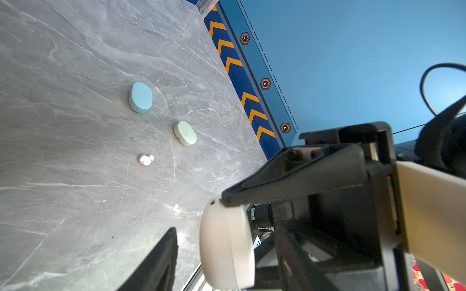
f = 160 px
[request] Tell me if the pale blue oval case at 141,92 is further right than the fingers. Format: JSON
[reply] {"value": false}
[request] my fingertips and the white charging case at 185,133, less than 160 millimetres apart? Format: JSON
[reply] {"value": false}
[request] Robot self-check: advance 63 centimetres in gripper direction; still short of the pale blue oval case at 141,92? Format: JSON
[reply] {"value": false}
